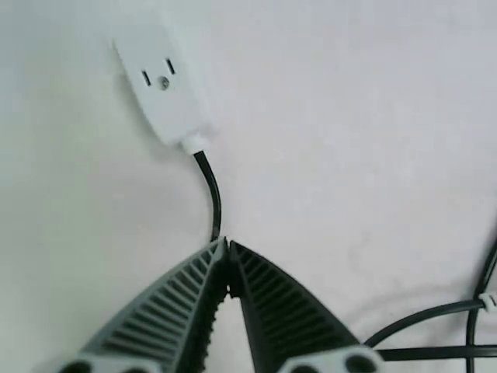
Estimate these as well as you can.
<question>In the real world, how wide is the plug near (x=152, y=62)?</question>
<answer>About 2.8 centimetres.</answer>
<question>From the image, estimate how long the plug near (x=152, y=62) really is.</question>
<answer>About 6.6 centimetres.</answer>
